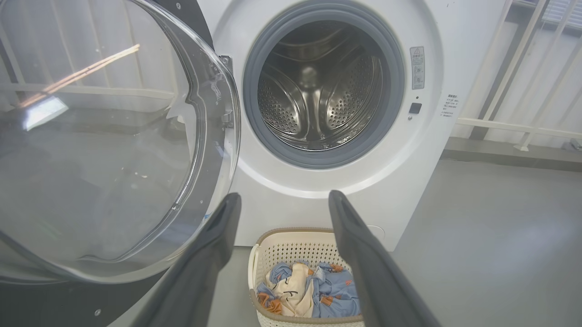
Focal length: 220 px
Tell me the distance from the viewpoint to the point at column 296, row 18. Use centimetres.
39.0 cm
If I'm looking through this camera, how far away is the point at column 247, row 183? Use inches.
21.2 in
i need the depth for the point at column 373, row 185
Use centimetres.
54.6 cm
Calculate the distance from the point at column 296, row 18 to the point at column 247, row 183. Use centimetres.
35.7 cm
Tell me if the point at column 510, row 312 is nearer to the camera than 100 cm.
yes
